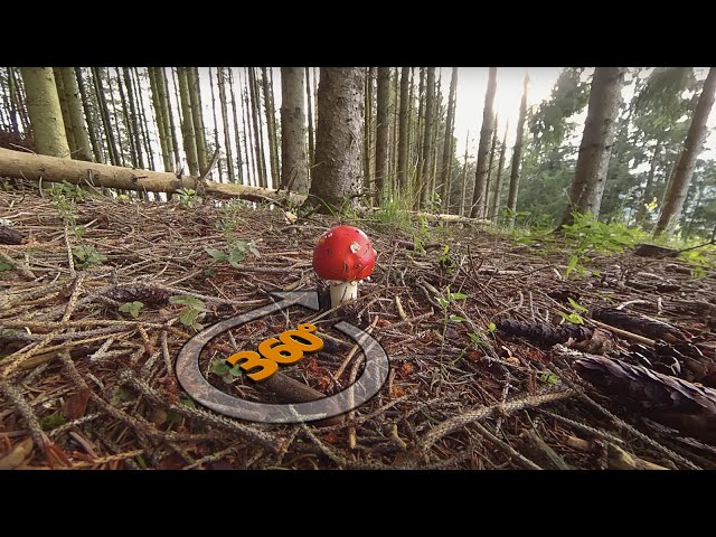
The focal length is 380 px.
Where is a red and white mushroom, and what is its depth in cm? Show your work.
Location: (344, 261)
Opposite edges: (341, 303), (346, 226)
Size in the image = sqrt((346 - 341)^2 + (303 - 226)^2) = 77 px
Physical size ≈ 9.2 cm
Distance from the camera = focal length * physical size / size in the image = 380 * 9.2 / 77 = 45.4 cm
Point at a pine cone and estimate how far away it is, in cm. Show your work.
Location: (544, 331)
Opposite edges: (497, 327), (591, 336)
Size in the image = sqrt((591 - 497)^2 + (336 - 327)^2) = 94 px
Physical size ≈ 10.7 cm
Distance from the camera = focal length * physical size / size in the image = 380 * 10.7 / 94 = 43.3 cm
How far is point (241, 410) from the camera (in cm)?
30.8
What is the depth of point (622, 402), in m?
0.332
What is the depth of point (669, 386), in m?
0.318
